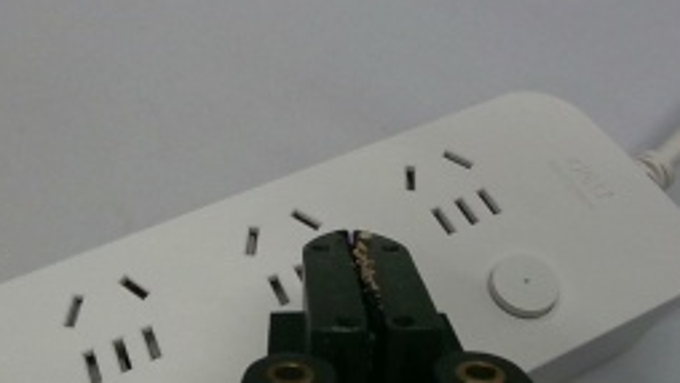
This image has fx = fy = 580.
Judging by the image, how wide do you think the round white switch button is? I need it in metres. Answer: roughly 0.014 m
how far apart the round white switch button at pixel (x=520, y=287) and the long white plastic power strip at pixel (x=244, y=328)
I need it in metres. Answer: About 0.058 m apart.
